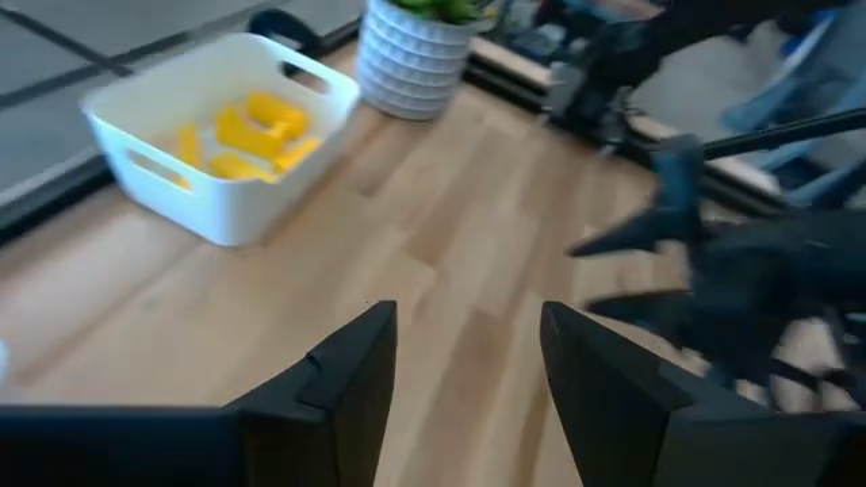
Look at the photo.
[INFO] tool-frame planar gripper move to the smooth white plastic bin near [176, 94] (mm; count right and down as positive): [-244, -52]
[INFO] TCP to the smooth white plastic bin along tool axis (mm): 316
